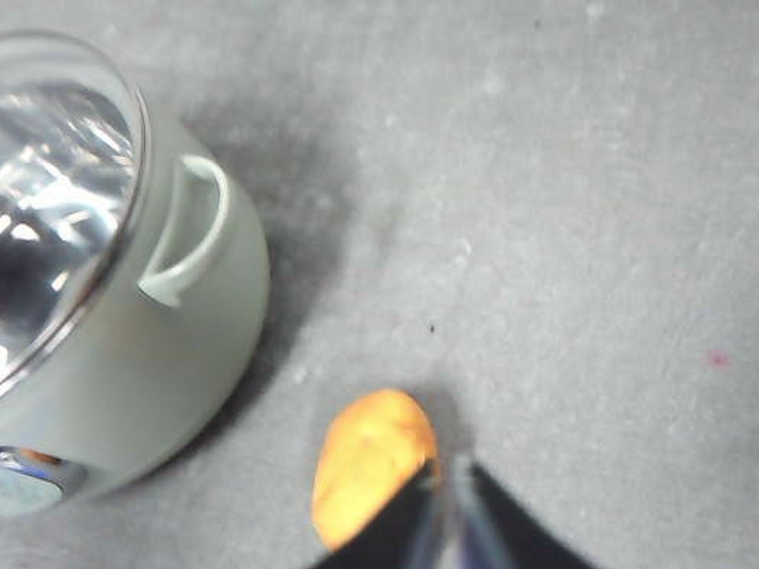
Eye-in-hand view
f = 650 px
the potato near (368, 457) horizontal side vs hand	left
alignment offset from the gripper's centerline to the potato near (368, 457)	3.8 centimeters left, then 8.8 centimeters down
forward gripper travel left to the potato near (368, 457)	15.5 centimeters
